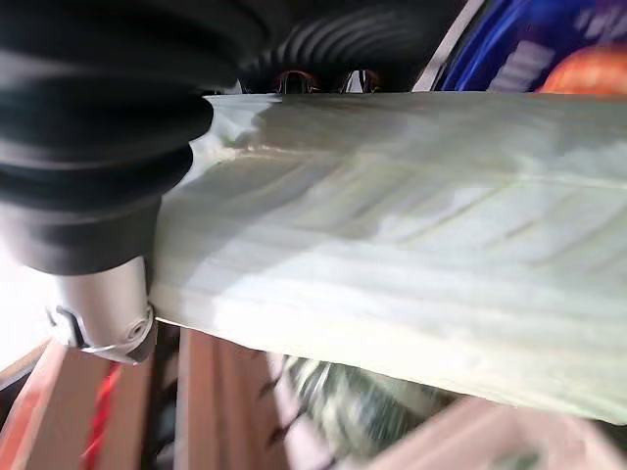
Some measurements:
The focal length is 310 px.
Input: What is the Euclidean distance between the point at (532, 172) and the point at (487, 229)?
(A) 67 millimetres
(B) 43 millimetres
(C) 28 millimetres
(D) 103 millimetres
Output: C
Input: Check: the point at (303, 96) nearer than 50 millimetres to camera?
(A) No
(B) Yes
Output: A
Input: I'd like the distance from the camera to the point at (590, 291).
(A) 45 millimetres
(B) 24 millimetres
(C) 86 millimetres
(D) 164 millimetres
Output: C
